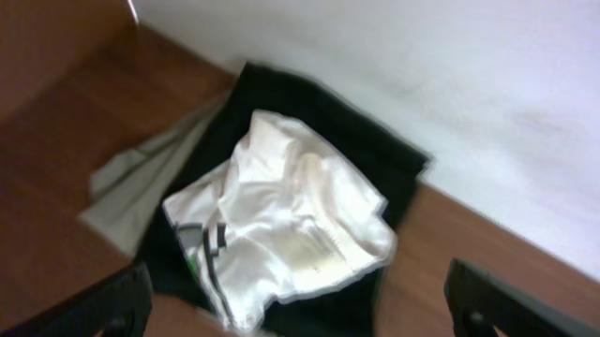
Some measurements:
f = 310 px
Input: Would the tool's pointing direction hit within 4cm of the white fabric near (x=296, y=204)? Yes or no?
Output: No.
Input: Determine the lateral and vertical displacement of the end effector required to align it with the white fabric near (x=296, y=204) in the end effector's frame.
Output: Left 0.4cm, then down 10.0cm.
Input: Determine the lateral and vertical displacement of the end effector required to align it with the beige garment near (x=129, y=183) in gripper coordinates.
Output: Left 18.9cm, then down 8.9cm.
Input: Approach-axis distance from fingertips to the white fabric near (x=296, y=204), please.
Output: 19.7cm.
